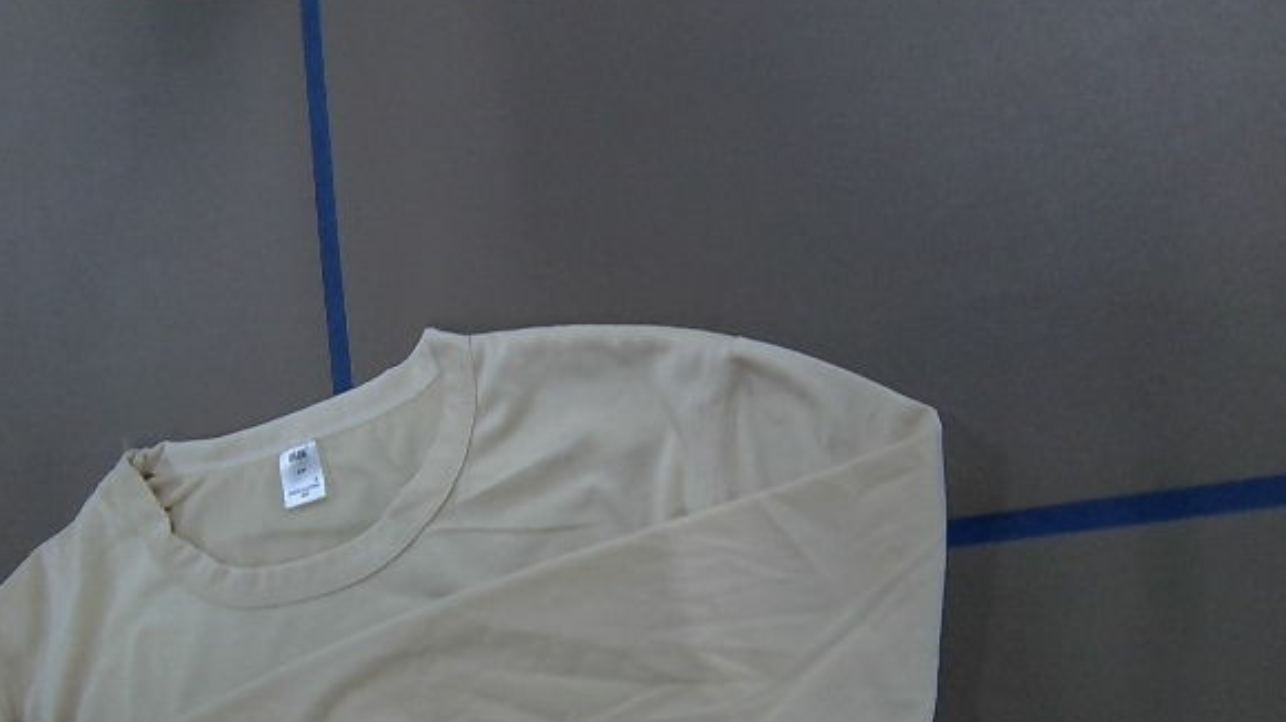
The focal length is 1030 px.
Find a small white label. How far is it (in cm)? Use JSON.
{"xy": [303, 472], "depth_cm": 45.0}
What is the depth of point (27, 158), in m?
0.529
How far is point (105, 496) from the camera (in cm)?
48.6
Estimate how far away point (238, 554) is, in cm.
45.8
